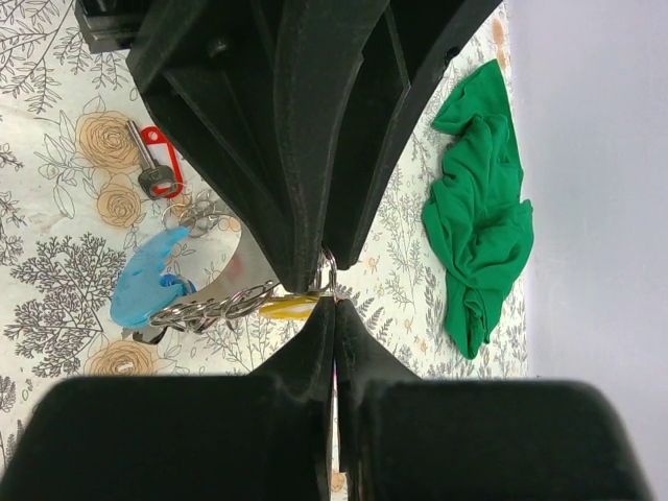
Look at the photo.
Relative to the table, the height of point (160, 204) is 0.000 m.
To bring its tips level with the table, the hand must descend 0.173 m.
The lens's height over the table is 0.284 m.
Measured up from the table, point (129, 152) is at 0.000 m.
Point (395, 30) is 0.224 m above the table.
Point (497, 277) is 0.046 m above the table.
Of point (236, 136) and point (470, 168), point (236, 136) is higher.
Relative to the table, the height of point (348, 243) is 0.180 m.
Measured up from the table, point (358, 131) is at 0.202 m.
